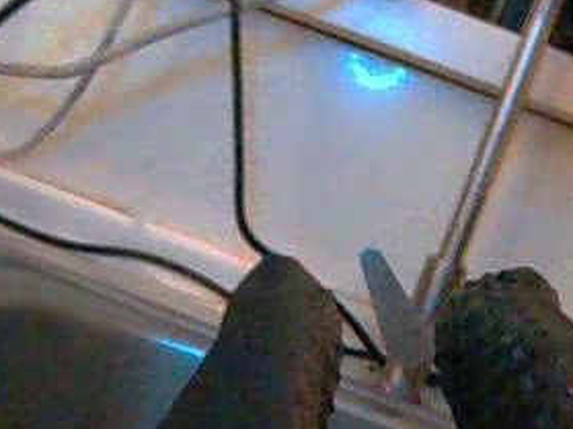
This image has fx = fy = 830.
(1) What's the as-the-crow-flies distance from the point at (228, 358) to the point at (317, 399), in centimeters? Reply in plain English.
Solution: That's roughly 0.9 cm.
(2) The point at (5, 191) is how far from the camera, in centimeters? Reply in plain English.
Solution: Looks like 55.8 cm.
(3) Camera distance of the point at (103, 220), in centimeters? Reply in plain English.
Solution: The depth is 55.5 cm.
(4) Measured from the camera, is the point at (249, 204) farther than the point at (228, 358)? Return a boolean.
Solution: true
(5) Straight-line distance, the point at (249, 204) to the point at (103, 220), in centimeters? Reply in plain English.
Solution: 9.8 cm or so.
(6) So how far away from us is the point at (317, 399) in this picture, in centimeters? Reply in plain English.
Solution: I'd estimate 7.4 cm.
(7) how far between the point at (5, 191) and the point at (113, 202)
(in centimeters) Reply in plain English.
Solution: I'd say 7.1 cm.
